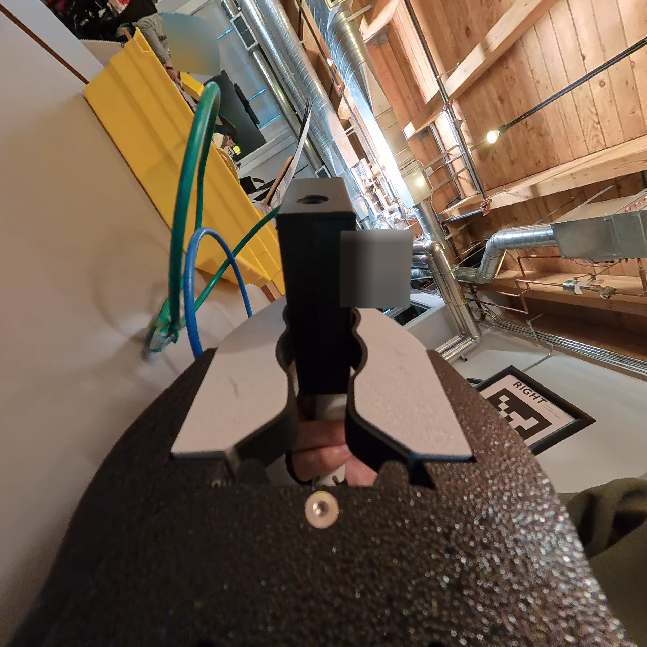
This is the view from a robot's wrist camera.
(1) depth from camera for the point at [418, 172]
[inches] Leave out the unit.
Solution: 137.8
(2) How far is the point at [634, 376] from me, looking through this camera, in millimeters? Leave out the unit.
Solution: 2526
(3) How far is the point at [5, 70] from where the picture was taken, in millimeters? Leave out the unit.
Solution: 212
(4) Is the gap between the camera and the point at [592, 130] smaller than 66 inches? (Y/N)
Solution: N
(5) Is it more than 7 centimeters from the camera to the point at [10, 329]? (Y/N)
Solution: Y
